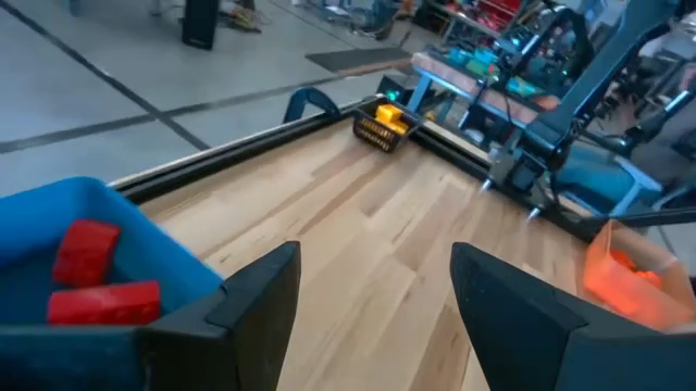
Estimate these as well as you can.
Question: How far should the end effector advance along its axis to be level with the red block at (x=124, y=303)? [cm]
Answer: The fingertips would come level with the red block at (x=124, y=303) after a forward move of 10.7 cm.

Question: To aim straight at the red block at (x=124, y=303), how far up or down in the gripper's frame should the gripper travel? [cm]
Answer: To bring the jaws onto the red block at (x=124, y=303) vertically in the wrist view, the gripper should travel 9.6 cm down.

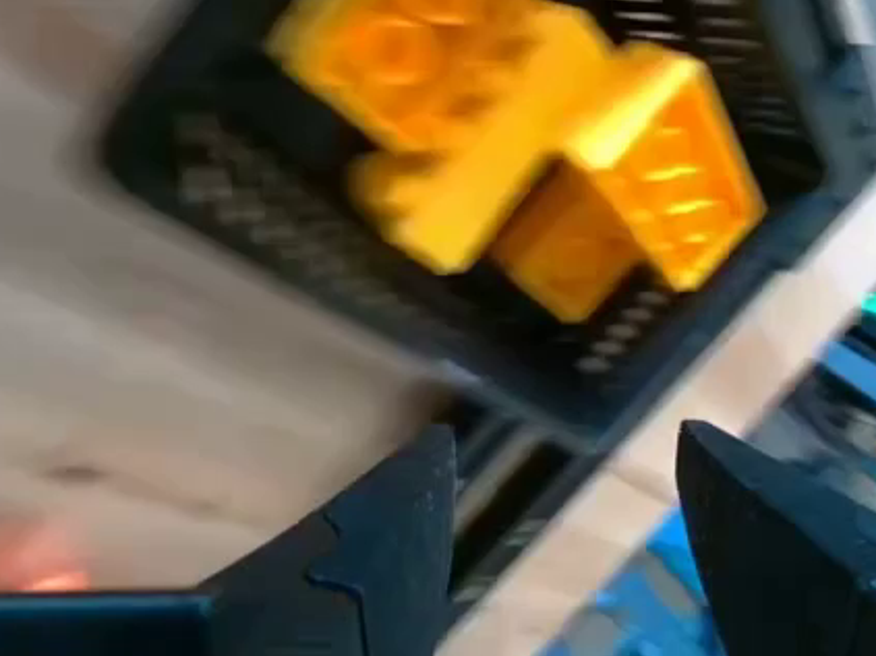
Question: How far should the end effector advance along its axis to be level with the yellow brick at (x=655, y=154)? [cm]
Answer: The fingertips would come level with the yellow brick at (x=655, y=154) after a forward move of 6.9 cm.

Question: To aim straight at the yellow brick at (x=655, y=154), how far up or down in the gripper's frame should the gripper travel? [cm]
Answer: To bring the jaws onto the yellow brick at (x=655, y=154) vertically in the wrist view, the gripper should travel 4.0 cm up.

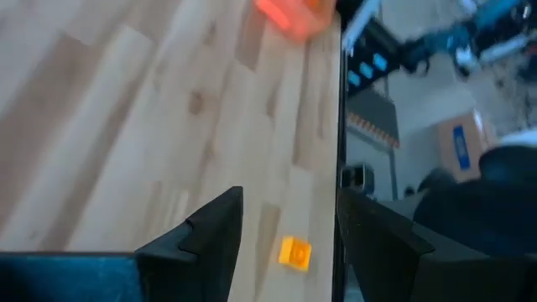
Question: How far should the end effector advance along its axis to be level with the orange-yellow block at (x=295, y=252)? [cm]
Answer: The fingertips would come level with the orange-yellow block at (x=295, y=252) after a forward move of 18.1 cm.

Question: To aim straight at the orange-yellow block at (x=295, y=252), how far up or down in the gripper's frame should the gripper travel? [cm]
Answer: To bring the jaws onto the orange-yellow block at (x=295, y=252) vertically in the wrist view, the gripper should travel 17.6 cm down.

